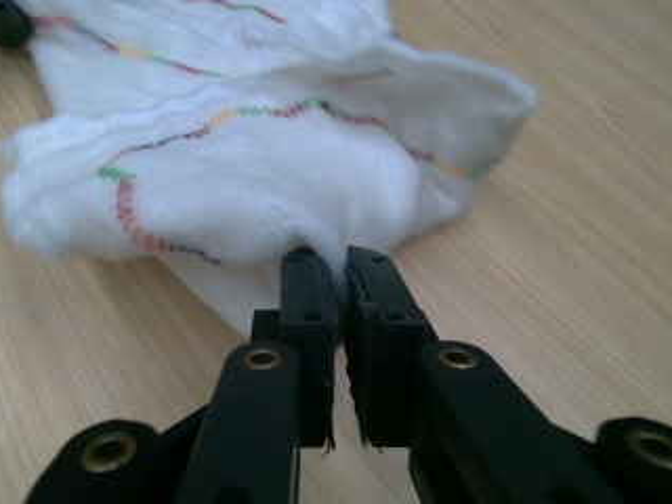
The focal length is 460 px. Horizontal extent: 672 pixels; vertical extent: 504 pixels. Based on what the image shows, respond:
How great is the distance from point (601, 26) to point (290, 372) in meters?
0.30

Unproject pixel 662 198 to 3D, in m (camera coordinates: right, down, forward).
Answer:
(0.140, -0.023, 0.208)

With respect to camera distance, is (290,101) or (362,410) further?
(290,101)

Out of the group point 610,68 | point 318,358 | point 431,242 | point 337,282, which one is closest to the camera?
point 318,358

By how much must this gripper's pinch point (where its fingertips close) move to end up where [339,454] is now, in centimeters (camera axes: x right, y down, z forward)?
(0.2, 5.1, 1.7)

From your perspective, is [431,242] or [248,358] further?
[431,242]

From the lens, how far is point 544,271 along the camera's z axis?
0.580 ft

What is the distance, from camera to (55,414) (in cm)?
12.0

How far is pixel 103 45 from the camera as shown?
180 mm

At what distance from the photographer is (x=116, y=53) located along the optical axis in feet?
0.59

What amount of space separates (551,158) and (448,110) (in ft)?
0.25

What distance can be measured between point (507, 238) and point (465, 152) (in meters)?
0.04

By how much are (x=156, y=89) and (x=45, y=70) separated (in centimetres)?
4.5

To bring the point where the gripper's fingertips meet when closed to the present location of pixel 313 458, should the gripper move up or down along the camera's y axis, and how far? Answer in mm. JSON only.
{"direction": "down", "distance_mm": 52}

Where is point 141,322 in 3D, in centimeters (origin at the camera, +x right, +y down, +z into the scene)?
(-6.1, 2.2, 13.8)

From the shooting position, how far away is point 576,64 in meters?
0.25

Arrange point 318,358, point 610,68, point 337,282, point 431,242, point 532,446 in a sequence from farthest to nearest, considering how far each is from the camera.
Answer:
1. point 610,68
2. point 431,242
3. point 337,282
4. point 318,358
5. point 532,446

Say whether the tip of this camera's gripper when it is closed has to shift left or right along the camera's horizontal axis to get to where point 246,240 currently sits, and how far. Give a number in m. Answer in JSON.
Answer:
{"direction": "left", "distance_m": 0.019}

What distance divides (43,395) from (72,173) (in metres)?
0.06

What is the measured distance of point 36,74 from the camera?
18.1 cm

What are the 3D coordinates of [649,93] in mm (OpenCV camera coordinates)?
(160, -81, 247)

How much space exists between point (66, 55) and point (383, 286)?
0.17m

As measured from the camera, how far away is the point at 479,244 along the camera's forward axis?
0.18 m

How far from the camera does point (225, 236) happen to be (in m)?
0.10

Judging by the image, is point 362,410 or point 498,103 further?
point 498,103

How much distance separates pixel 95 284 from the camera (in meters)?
0.14

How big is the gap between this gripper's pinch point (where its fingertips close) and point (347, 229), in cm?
2.9
